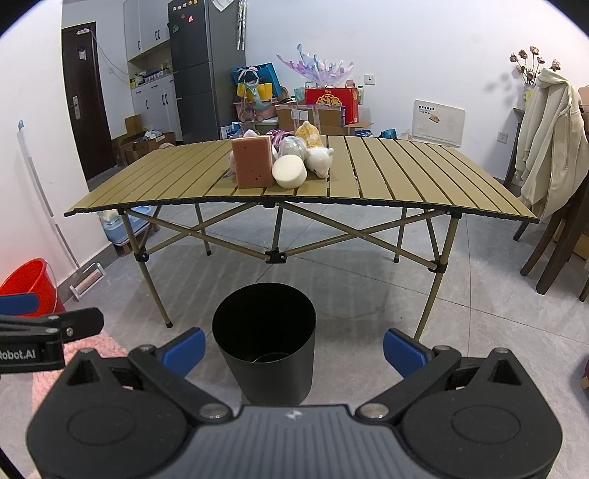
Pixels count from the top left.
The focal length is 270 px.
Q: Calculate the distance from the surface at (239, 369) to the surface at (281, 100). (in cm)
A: 239.5 cm
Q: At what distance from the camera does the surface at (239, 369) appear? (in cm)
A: 50.5 cm
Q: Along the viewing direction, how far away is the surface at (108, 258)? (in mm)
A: 1165 mm
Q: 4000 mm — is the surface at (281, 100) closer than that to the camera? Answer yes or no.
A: yes
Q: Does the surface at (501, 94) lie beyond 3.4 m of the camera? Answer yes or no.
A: no
